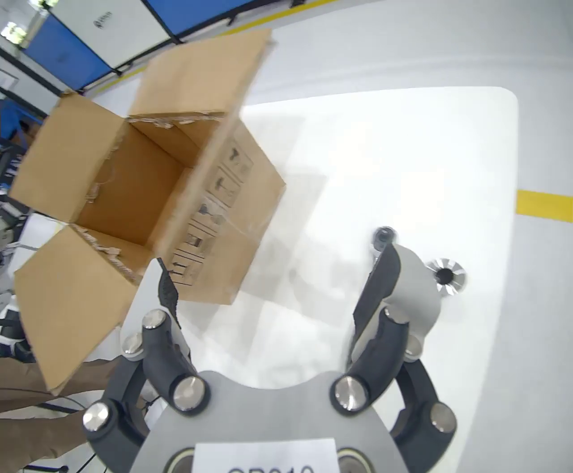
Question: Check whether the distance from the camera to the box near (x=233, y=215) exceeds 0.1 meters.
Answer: yep

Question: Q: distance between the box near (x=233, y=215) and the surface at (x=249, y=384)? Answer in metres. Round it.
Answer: around 0.25 meters

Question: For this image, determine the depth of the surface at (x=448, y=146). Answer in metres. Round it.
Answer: around 0.29 meters

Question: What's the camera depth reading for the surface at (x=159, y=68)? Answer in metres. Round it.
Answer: around 0.37 meters

